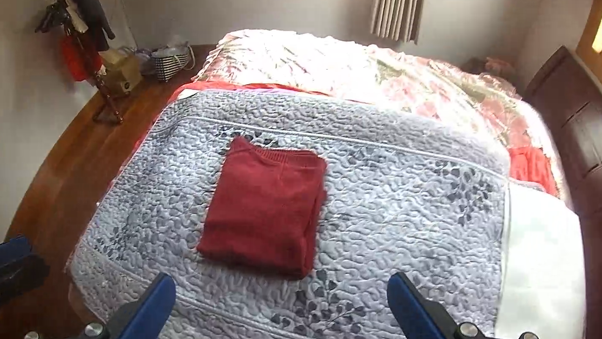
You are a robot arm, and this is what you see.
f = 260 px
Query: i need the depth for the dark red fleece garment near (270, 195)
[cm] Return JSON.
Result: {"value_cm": 54.6}
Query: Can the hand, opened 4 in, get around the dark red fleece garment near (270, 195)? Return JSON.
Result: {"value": false}
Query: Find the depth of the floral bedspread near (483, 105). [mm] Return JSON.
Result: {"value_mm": 952}
